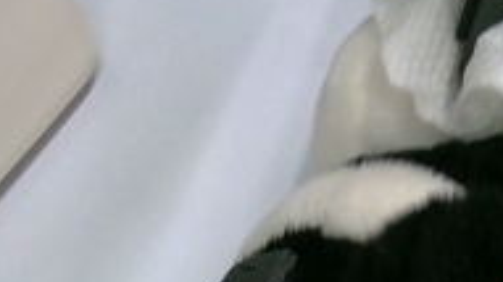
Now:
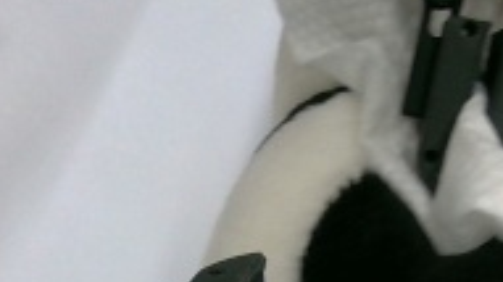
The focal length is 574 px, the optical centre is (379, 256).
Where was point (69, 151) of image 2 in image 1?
[179, 198]
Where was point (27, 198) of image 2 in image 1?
[138, 247]
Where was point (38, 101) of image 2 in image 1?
[147, 145]
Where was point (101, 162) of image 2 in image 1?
[210, 210]
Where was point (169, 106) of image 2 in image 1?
[277, 153]
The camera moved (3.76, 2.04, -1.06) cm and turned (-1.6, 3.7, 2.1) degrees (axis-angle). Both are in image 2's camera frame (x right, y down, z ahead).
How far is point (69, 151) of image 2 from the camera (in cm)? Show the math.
Same point in image 1: (179, 198)
Lens distortion: small
With the camera's turn undone = (179, 198) rotated by (1.6, -3.7, -2.1) degrees = (133, 188)
Disparity in x = 133 - 69 = 64 px
Pixels from centre = 133 - 379 = -246 px
Depth = (focal length · move right - pixels from centre · move ahead) / disparity = (574 · 3.76 - (-246) · (-1.06)) / 64 = (2158.24 - 260.76) / 64 = 1897.48 / 64 = 29.6 cm
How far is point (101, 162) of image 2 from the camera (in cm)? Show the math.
Same point in image 1: (210, 210)
Lens distortion: small
With the camera's turn undone = (210, 210) rotated by (1.6, -3.7, -2.1) degrees = (166, 200)
Disparity in x = 166 - 101 = 65 px
Pixels from centre = 166 - 379 = -213 px
Depth = (focal length · move right - pixels from centre · move ahead) / disparity = (574 · 3.76 - (-213) · (-1.06)) / 65 = (2158.24 - 225.78) / 65 = 1932.46 / 65 = 29.7 cm
